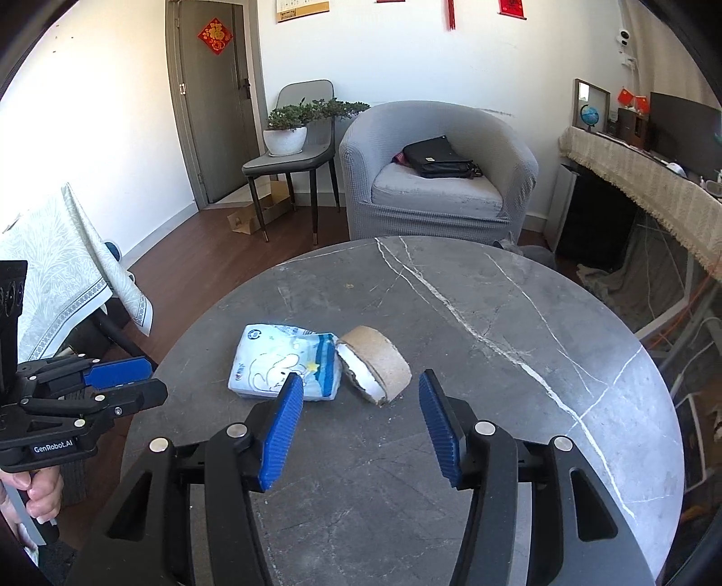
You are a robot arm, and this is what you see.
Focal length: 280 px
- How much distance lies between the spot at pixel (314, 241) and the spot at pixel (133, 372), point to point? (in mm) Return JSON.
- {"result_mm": 1234}
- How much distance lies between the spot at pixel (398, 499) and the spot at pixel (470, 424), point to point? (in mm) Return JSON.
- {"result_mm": 85}
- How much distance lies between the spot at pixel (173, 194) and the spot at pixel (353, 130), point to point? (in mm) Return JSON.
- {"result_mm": 1671}
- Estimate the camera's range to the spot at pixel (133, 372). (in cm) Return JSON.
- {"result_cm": 15.1}
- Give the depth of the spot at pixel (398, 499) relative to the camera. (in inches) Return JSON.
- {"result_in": 4.9}
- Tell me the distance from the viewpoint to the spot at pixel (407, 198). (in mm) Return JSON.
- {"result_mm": 910}
